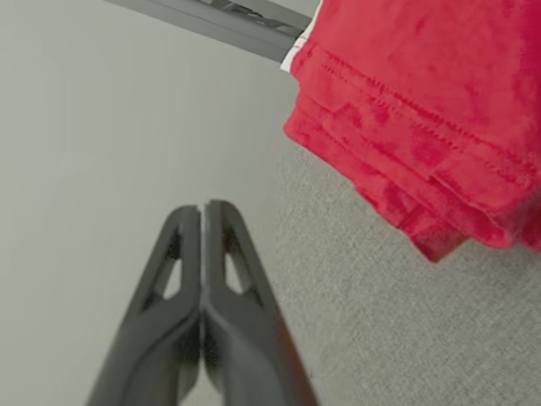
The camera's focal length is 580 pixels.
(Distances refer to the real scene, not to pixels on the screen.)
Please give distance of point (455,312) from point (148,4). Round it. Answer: ~0.56 meters
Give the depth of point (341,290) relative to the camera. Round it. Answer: ~0.30 meters
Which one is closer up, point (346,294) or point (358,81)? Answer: point (358,81)
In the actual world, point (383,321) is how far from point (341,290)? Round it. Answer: ~0.04 meters
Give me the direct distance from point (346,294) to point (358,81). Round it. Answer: ~0.12 meters
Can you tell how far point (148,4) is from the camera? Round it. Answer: ~0.67 meters
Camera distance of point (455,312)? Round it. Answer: ~0.23 meters
